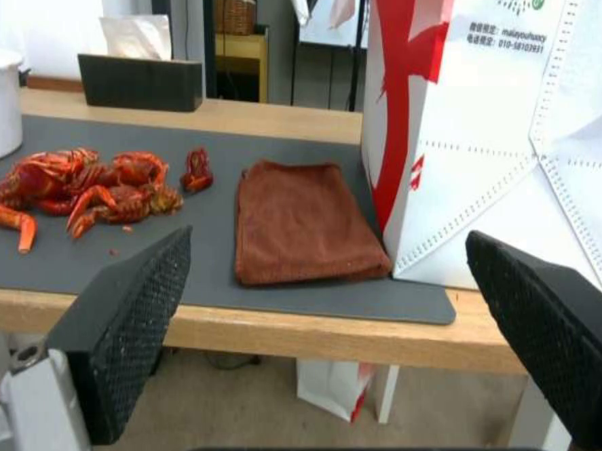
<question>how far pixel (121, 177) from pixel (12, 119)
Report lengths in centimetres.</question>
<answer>21.9 cm</answer>
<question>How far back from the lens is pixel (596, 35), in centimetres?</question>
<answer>24.0 cm</answer>
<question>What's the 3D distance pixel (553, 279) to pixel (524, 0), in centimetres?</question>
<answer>21.5 cm</answer>
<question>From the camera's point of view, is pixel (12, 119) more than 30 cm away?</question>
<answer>yep</answer>
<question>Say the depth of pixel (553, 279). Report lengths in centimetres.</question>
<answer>8.8 cm</answer>
